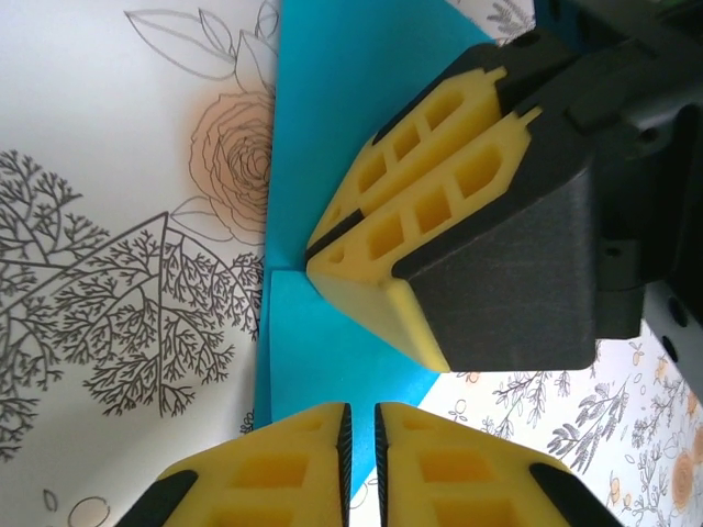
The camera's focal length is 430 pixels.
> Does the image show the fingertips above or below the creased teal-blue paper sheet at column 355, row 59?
below
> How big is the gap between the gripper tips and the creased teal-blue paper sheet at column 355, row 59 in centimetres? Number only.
10.6
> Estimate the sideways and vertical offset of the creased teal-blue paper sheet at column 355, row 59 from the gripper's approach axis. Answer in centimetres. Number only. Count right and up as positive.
(-0.2, 7.1)
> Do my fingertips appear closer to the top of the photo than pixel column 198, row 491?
yes
